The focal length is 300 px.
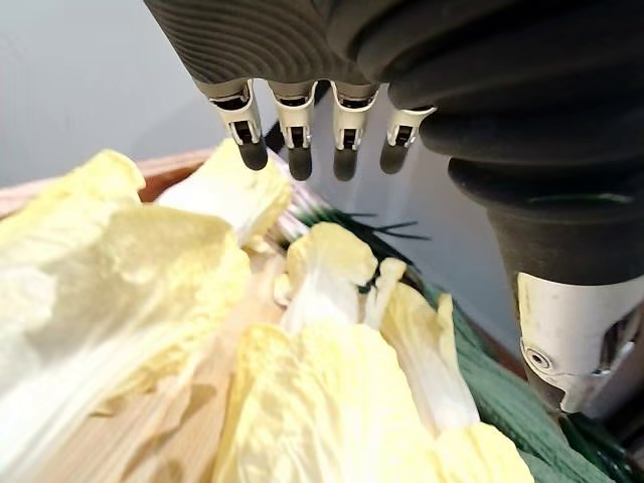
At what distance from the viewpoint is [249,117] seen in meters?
0.12

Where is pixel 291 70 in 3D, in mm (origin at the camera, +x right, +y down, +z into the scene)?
(-9, -43, 74)

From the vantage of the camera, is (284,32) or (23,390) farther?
(23,390)

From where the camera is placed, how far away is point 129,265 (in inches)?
4.08

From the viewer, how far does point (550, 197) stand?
6.0 centimetres

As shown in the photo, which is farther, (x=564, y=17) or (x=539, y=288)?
(x=539, y=288)

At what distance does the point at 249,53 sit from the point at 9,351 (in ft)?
0.34

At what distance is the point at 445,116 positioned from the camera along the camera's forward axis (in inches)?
2.45

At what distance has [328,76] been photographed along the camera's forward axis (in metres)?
0.08

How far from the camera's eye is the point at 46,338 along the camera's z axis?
0.299 ft

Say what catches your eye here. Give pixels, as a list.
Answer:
- cabbage leaves (301, 403)

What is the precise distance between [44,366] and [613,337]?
0.17 m

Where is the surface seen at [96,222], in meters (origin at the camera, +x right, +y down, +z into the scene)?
(-0.073, -0.009, 0.095)

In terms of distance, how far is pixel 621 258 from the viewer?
0.07 m

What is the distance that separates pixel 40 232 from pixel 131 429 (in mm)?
116

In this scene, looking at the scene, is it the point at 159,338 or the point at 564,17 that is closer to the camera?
the point at 564,17

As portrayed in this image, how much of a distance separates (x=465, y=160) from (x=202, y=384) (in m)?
0.19

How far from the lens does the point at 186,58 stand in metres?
0.07
